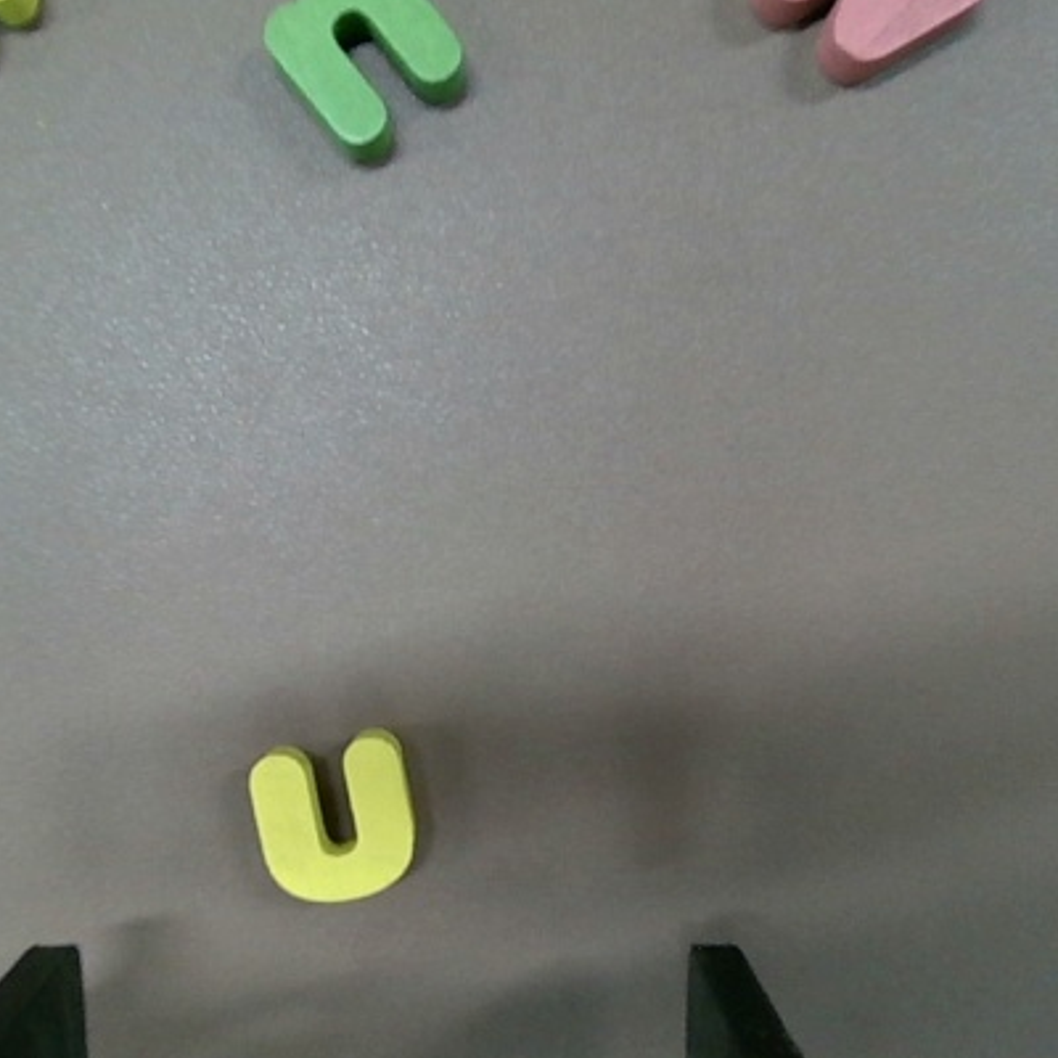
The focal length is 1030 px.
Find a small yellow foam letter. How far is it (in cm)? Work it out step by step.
Pixel: (324, 871)
Opposite edges: (261, 834), (412, 805)
Size in the image = sqrt((412 - 261)^2 + (834 - 805)^2) = 154 px
Physical size ≈ 2.3 cm
Distance = focal length * physical size / size in the image = 1030 * 2.3 / 154 = 15.4 cm
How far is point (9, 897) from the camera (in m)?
0.161
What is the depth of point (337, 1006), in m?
0.162
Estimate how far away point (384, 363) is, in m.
0.159
